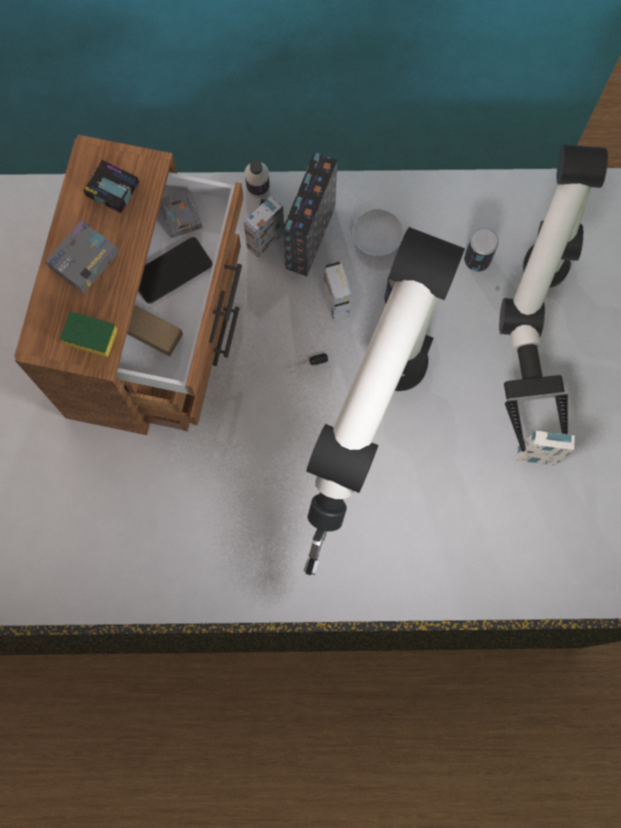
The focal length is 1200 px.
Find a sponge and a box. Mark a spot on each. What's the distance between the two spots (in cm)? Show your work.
Sponge: at (88, 334), depth ≈ 229.4 cm
Box: at (180, 213), depth ≈ 245.9 cm
Offset in the image plane ≈ 30.4 cm
Depth offset = 245.9 - 229.4 = 16.5 cm
Distance = √(offset in the image plane² + depth offset²) = √(30.4² + 16.5²) = 34.6 cm
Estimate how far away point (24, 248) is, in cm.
289.9
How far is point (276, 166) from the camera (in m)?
3.71
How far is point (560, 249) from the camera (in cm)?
261.3
